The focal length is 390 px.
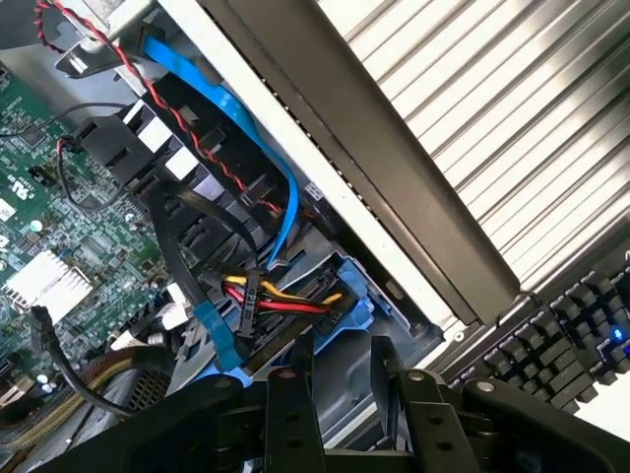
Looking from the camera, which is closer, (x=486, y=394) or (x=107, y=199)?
(x=486, y=394)

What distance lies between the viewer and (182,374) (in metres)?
0.195

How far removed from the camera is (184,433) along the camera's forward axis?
0.086 meters

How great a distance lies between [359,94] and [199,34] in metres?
0.064

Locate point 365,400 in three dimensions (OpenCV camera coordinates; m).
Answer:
(0.026, 0.080, 0.194)

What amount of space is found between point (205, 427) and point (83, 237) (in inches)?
9.90

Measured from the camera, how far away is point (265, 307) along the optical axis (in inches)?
5.55

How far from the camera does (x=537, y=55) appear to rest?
1.121 ft

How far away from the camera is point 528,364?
36.3cm

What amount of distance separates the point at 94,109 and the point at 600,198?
1.511 ft

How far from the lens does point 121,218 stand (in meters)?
0.291

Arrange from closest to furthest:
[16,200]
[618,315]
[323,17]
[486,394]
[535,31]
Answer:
[486,394] < [323,17] < [16,200] < [535,31] < [618,315]

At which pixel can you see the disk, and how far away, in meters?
[349,301], 0.172 meters

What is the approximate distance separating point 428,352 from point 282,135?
12.2 cm

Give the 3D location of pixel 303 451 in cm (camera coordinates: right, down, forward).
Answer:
(-0.2, 4.0, 7.4)

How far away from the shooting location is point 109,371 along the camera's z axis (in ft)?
0.777

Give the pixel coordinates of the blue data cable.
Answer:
(254, 135)

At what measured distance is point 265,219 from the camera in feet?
0.739

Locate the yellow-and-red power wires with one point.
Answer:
[286,301]

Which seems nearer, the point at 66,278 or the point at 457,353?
the point at 66,278
